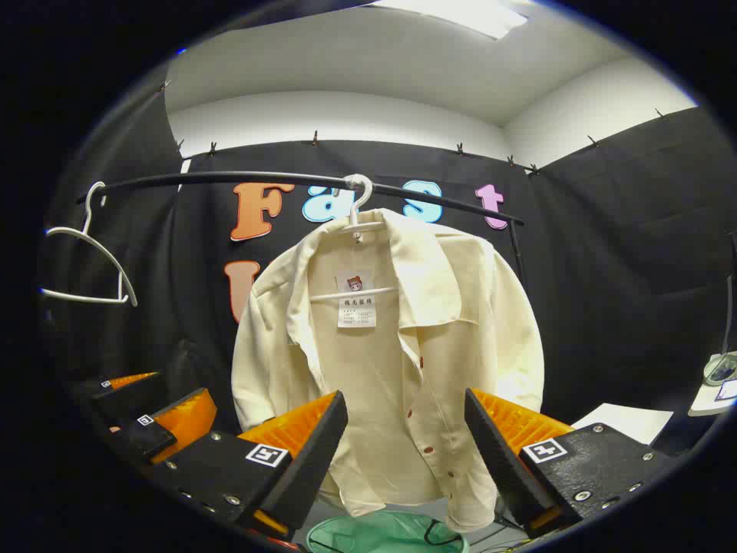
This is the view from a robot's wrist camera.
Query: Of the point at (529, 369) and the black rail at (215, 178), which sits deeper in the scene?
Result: black rail at (215, 178)
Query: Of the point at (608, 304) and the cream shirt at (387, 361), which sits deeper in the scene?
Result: point at (608, 304)
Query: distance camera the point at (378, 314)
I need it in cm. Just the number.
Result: 34.7
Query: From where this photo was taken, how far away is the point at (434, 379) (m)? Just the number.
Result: 0.296
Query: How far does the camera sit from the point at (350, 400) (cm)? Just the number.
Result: 34.0
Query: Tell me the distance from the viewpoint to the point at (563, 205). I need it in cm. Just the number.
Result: 103.6
